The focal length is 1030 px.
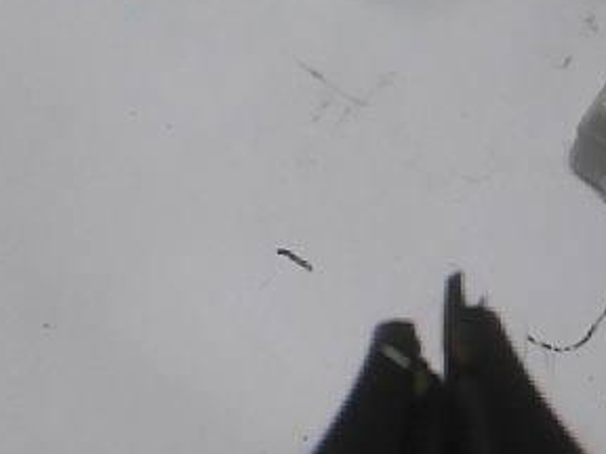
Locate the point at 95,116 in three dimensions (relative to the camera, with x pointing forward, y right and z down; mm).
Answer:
(419, -81, -44)

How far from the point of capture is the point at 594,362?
38.4 centimetres

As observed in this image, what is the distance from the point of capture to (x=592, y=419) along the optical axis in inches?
14.84

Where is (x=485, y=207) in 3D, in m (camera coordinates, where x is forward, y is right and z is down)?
(0.408, 0.072, -0.008)

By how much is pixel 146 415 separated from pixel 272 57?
0.15 metres

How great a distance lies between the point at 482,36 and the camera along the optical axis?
439 millimetres

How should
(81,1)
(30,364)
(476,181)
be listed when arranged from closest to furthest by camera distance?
(30,364) < (476,181) < (81,1)

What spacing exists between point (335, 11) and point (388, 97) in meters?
0.05

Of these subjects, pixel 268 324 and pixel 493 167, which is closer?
pixel 268 324

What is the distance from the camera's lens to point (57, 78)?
1.393 ft

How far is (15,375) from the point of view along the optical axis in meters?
0.38

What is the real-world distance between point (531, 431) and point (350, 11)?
0.37 m

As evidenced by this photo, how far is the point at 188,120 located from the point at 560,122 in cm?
15.3

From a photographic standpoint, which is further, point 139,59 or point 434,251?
point 139,59

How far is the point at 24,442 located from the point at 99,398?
1.05 inches

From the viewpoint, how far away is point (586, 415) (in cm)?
37.8

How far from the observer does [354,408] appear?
0.09 m

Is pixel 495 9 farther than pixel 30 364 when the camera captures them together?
Yes

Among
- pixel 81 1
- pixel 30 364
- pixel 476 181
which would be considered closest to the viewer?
pixel 30 364

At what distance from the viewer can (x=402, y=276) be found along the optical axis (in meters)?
0.40

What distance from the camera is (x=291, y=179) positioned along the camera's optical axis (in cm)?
41.0

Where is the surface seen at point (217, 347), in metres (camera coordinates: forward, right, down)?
(0.384, -0.030, 0.043)
